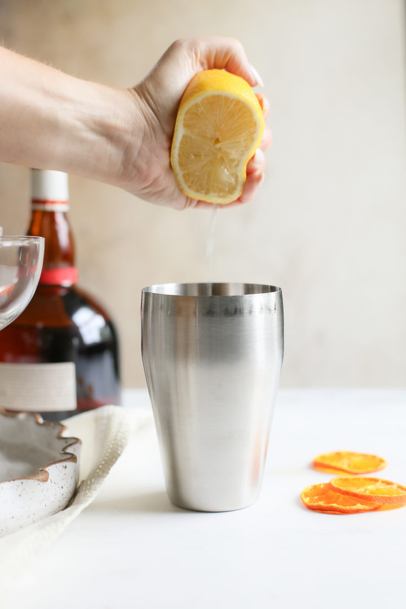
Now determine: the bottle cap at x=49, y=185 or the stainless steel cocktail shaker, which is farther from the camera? The bottle cap
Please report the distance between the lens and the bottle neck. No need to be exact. About 721 millimeters
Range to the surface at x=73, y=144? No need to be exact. About 596 millimeters
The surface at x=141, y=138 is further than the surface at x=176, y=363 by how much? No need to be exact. About 112 millimeters
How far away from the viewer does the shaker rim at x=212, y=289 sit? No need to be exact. About 586 millimeters
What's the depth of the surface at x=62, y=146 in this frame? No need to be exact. About 590 millimeters
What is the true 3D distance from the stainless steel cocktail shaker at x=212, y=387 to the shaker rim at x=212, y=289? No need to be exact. About 98 millimeters
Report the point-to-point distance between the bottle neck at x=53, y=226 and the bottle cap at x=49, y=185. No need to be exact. About 34 millimeters
